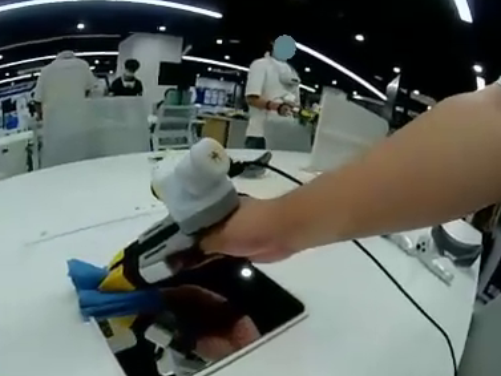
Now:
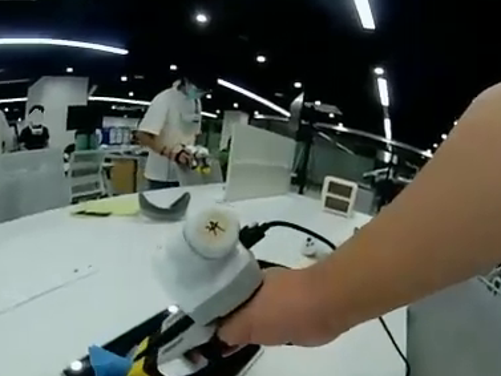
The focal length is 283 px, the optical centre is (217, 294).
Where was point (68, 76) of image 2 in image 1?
[161, 34]
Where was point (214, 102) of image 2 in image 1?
[313, 77]
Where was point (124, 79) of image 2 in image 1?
[219, 42]
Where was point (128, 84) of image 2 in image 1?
[223, 47]
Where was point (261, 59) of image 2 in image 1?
[359, 37]
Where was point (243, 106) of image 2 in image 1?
[342, 85]
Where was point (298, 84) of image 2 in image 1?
[397, 69]
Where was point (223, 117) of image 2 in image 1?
[322, 92]
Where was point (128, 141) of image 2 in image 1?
[223, 103]
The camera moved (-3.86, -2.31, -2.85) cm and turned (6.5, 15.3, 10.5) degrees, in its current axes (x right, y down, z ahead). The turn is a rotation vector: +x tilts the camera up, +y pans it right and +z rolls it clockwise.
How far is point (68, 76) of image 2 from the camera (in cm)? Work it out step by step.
In image 1: (161, 34)
Lens distortion: too large to triangulate
Depth by eye ≈ 383.3 cm
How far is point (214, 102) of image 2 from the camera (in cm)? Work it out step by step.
In image 1: (313, 77)
Lens distortion: too large to triangulate
Depth by eye ≈ 527.1 cm
